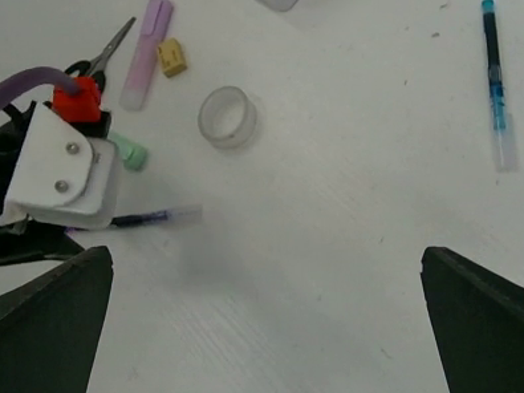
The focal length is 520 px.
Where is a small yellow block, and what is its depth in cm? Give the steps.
Location: (169, 49)
Edges: (166, 40), (177, 75)
Apparent span = sqrt((177 - 166)^2 + (75 - 40)^2) = 37 px
Real span: about 3.5 cm
Distance = focal length * real span / apparent span = 520 * 3.5 / 37 = 49.2 cm
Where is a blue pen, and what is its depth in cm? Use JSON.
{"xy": [502, 122], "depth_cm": 38.4}
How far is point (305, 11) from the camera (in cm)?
47.4
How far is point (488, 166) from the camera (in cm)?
38.2
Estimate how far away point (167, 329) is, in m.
0.43
